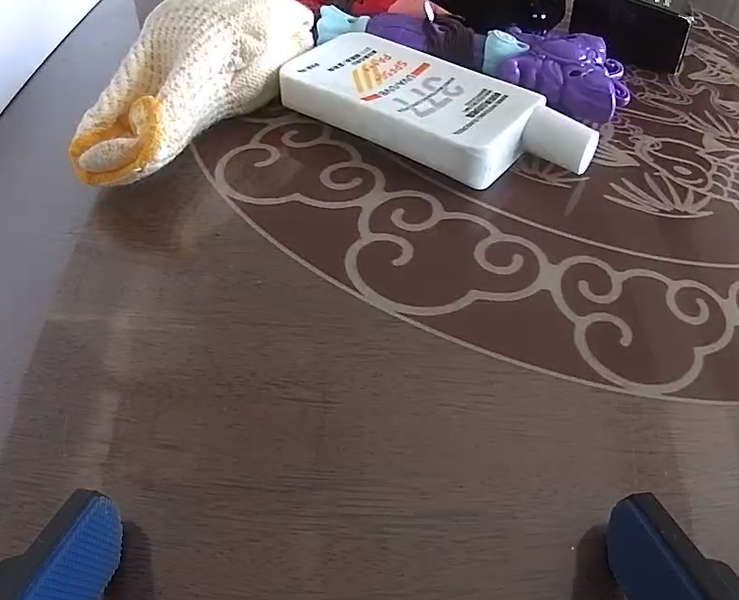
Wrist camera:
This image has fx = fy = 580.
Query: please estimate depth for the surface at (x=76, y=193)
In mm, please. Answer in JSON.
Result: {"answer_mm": 183}
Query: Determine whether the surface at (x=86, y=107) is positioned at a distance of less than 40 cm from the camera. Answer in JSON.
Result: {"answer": true}
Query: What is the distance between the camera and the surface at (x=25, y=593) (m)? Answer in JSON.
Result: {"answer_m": 0.069}
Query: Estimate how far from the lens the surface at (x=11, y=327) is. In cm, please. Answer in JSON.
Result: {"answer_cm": 14.6}
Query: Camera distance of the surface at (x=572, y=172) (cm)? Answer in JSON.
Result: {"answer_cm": 18.9}
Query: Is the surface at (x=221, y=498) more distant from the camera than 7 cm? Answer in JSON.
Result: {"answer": true}
